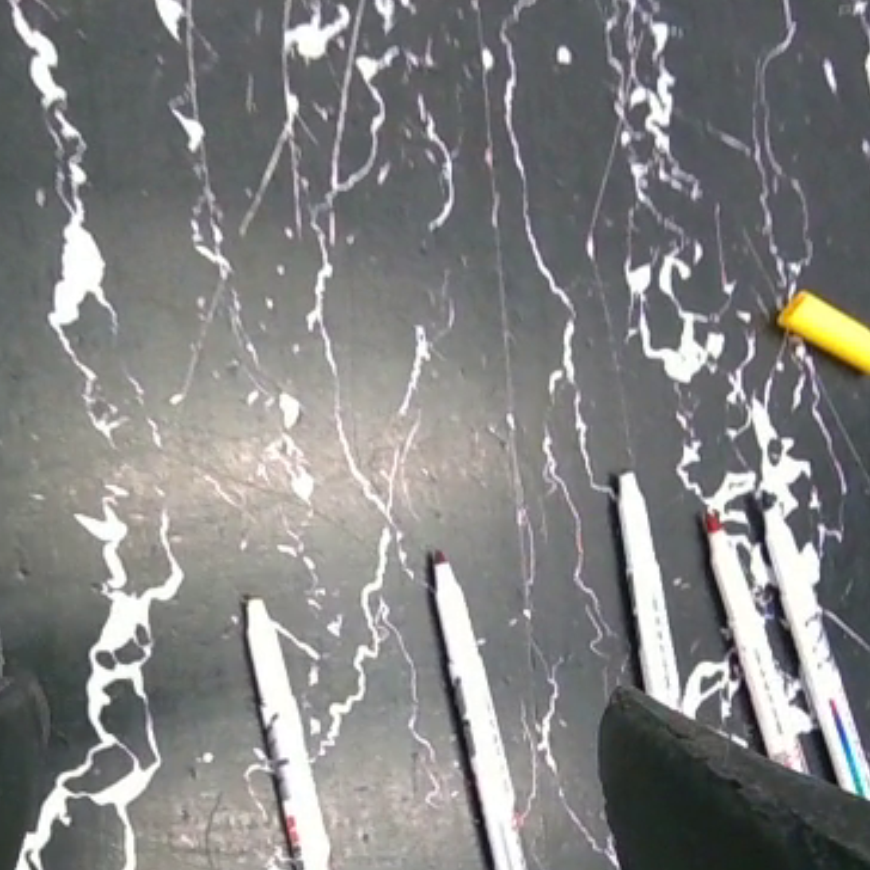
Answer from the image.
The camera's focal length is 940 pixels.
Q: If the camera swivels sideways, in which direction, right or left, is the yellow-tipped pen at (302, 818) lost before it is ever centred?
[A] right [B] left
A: [A]
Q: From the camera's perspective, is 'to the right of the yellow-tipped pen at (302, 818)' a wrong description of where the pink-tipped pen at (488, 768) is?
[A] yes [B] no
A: [B]
